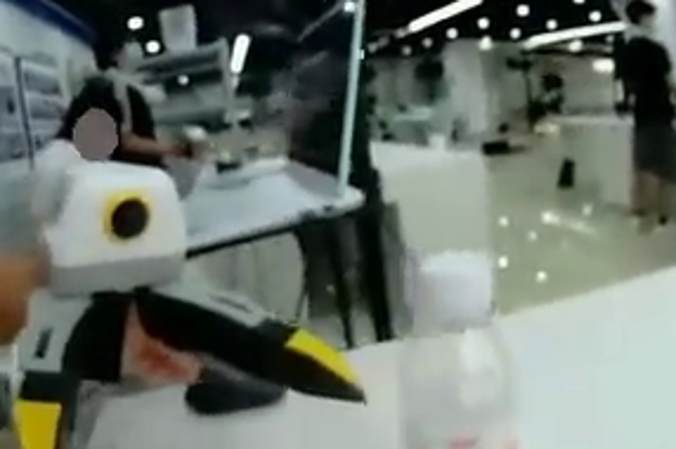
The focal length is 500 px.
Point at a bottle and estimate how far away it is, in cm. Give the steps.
Location: (455, 362)
Edge pixels: (403, 409), (514, 399)
Size in pixels = sqrt((514 - 403)^2 + (409 - 399)^2) = 111 px
True size ≈ 5.1 cm
Distance = focal length * true size / size in pixels = 500 * 5.1 / 111 = 23.0 cm
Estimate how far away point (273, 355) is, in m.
0.26
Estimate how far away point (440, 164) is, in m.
1.90
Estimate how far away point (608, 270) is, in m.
2.60
